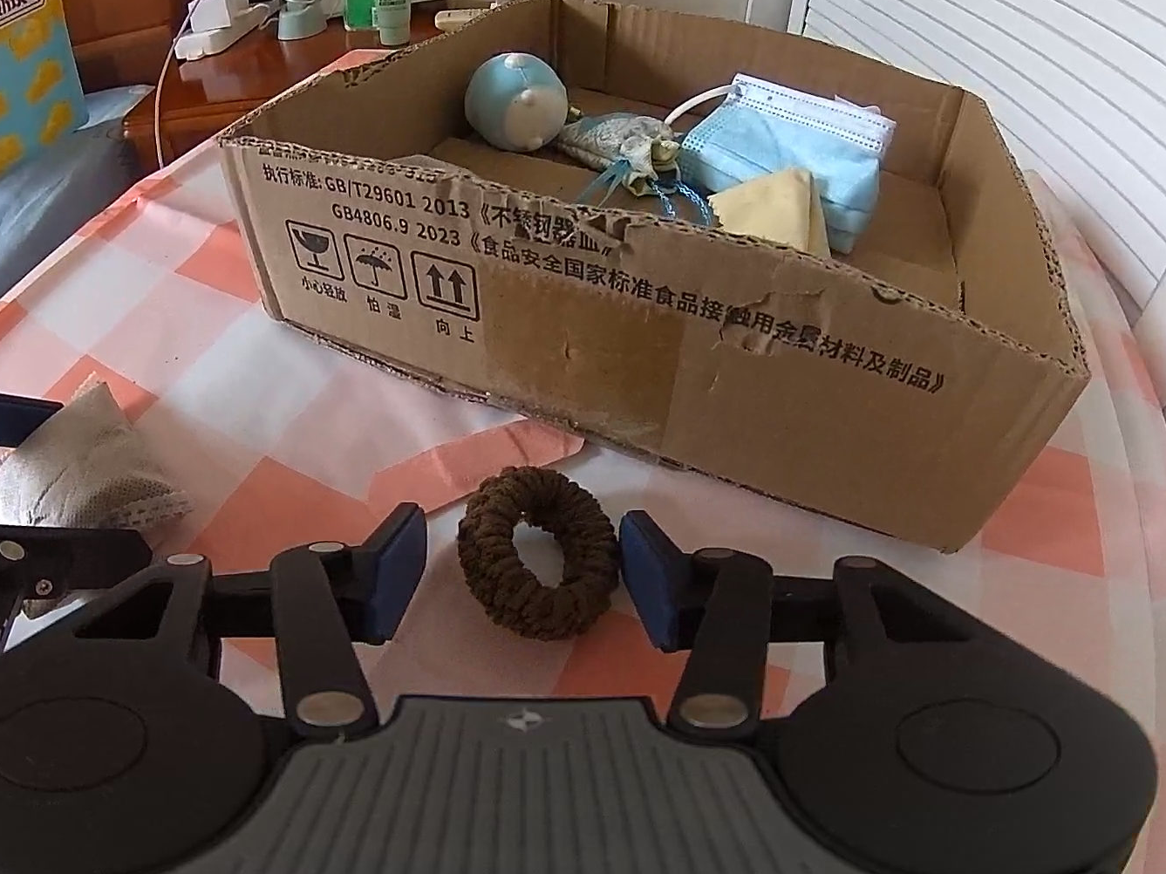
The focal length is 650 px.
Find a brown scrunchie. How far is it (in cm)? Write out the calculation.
Pixel: (543, 498)
Opposite edges: (538, 467), (538, 638)
Size in the image = 638 - 467 = 171 px
Real size ~ 4.2 cm
Depth = focal length * real size / size in the image = 650 * 4.2 / 171 = 16.0 cm
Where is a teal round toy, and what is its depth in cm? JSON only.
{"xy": [514, 100], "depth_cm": 26.8}
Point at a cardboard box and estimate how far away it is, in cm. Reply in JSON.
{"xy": [887, 392], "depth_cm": 13.4}
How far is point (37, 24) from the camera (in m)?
0.475
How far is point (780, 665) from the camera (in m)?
0.146
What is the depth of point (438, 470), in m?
0.189
